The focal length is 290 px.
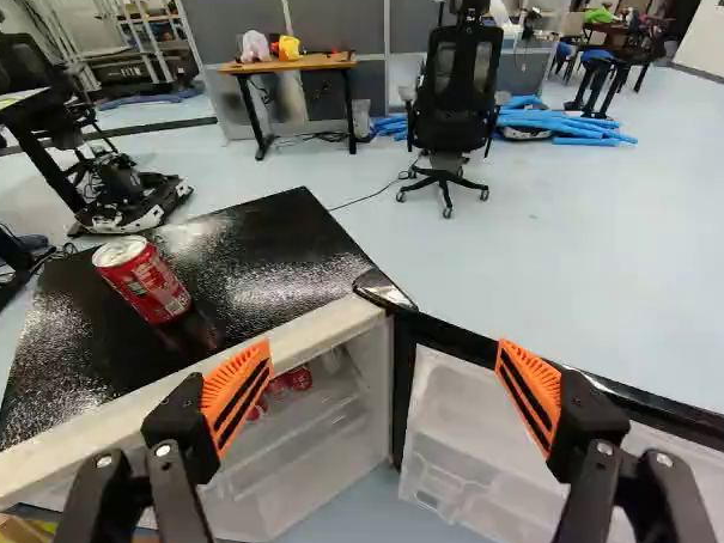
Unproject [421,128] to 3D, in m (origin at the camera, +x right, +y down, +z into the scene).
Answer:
(0.376, -0.886, 1.792)

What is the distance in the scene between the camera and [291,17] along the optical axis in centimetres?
246.4

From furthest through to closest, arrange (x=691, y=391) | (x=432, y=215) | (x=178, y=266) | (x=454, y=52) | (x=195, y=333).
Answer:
1. (x=432, y=215)
2. (x=454, y=52)
3. (x=691, y=391)
4. (x=178, y=266)
5. (x=195, y=333)

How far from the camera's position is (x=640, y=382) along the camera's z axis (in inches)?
40.22

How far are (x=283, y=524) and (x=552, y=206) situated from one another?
2273 mm

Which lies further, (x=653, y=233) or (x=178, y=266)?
(x=653, y=233)

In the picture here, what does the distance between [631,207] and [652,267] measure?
638 millimetres

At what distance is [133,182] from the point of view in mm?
1990

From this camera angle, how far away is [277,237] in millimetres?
510

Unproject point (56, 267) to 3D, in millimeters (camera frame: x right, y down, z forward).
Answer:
(-491, -6, 483)

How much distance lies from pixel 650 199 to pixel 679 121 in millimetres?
2255

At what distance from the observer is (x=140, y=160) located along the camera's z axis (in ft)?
9.595

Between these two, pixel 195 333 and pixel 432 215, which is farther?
pixel 432 215

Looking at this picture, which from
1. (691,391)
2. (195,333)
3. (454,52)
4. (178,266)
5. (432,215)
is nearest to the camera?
(195,333)

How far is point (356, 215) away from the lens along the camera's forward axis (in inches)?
79.51

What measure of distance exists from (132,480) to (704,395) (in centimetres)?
168.5

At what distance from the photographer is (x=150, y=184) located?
2.151 meters

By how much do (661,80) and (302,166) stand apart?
5827 mm

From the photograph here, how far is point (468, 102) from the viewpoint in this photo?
1.600 meters

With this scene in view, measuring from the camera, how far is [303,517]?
0.823 metres

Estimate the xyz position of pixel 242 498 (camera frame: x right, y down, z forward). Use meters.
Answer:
(-0.282, 0.536, 0.666)

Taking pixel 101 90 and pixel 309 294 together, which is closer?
pixel 309 294

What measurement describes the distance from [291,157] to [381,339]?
271.1 centimetres
